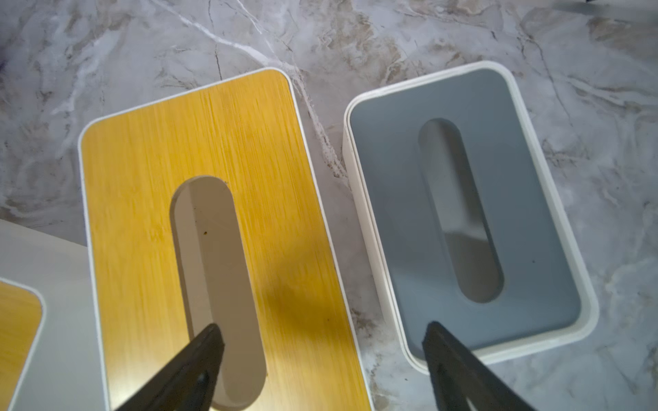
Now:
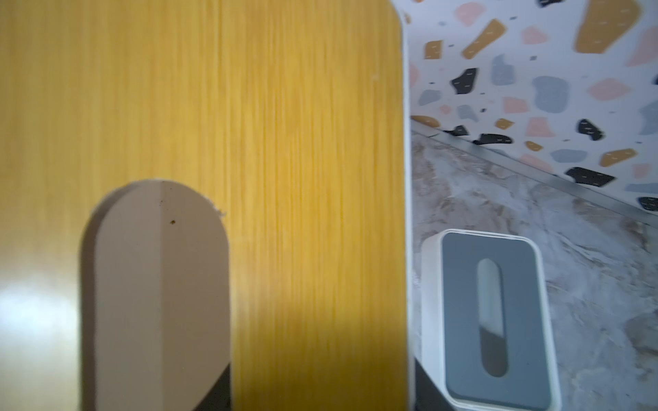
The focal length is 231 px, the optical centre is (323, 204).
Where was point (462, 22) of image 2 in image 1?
out of view
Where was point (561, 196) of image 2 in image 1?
[570, 19]
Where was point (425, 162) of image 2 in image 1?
[356, 17]
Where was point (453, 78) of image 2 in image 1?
out of view
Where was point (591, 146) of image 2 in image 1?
out of view
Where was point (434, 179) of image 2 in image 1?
[372, 39]
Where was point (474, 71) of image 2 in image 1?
out of view
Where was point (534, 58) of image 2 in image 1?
out of view
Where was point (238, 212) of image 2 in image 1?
moved
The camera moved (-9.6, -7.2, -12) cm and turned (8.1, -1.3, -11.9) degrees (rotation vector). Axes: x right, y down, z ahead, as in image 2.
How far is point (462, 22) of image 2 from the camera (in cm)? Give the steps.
Match in image 1: out of view, so can't triangulate
Depth ≈ 26.9 cm
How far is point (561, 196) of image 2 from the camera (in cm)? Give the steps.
Match in image 1: (570, 19)
Lens distortion: small, but non-square pixels can throw off triangulation
Depth ≈ 36.1 cm
